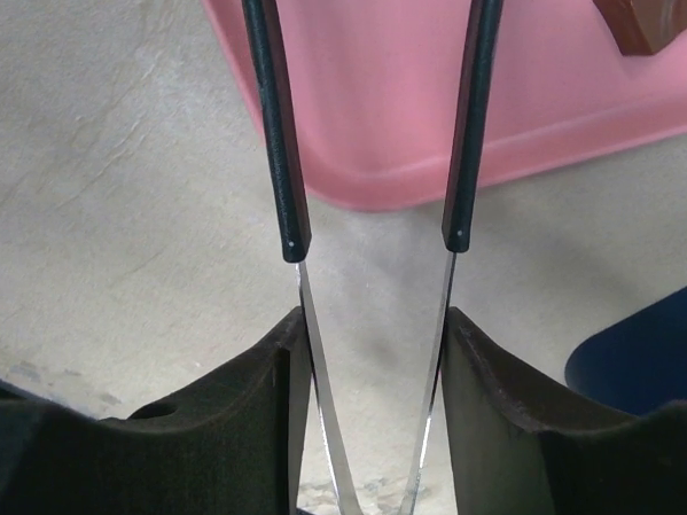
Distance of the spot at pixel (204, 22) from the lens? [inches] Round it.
Somewhere near 6 inches.
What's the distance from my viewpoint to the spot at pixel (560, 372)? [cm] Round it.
20 centimeters from the camera.
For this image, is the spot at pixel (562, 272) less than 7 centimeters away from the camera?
Nope.
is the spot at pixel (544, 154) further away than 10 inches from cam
Nope.
